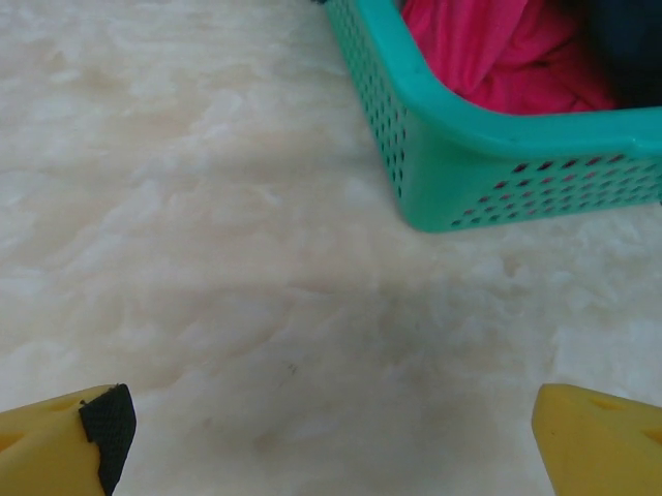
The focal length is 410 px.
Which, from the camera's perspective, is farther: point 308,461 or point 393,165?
point 393,165

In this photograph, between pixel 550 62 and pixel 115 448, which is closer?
pixel 115 448

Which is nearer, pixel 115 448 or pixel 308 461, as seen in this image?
pixel 115 448

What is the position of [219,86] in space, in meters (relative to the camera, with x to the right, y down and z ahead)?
(-0.073, -0.109, 0.265)

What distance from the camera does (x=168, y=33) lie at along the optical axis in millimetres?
289

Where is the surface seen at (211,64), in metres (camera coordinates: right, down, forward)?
(-0.082, -0.128, 0.276)

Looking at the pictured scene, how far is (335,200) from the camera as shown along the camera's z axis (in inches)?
8.85

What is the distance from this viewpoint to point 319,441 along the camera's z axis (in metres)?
0.161

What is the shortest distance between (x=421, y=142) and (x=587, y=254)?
0.134m

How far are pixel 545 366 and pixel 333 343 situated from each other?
98 mm

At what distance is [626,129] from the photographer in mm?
113

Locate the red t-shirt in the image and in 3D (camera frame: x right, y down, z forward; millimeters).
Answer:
(497, 52), at (73, -89, 178)

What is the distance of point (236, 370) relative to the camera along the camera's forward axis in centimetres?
17.2

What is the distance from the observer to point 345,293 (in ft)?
0.643

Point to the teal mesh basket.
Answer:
(497, 176)

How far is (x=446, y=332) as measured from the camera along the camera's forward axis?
190 mm

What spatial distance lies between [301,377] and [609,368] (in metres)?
0.144

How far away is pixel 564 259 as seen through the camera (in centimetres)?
21.8

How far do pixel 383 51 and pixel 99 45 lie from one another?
24.4cm
